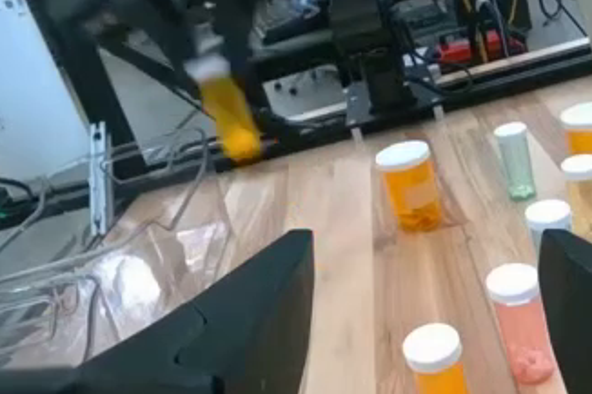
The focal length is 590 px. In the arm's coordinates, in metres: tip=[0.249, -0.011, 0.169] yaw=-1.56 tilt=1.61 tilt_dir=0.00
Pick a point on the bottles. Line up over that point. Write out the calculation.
Bottles: pixel (414, 187)
Going straight down, the gripper lands: below the image
Offset right in the image: about -0.010 m
Offset up in the image: about 0.414 m
Image right, in the arm's axes = (cos(yaw), sin(yaw)) = (cos(-1.56), sin(-1.56)) = (0.011, -1.000)
Image up, in the arm's axes = (-sin(yaw), cos(yaw)) = (1.000, 0.011)
Move = offset right * image right + offset up * image up = -0.010 * (0.011, -1.000) + 0.414 * (1.000, 0.011) = (0.414, 0.015) m
Target = tip + move = (0.249, -0.011) + (0.414, 0.015) = (0.663, 0.004) m
Length of the move = sqrt(0.414^2 + 0.015^2) = 0.414 m
Lined up before moving (within 0.02 m)? 0.414 >= 0.02, so no
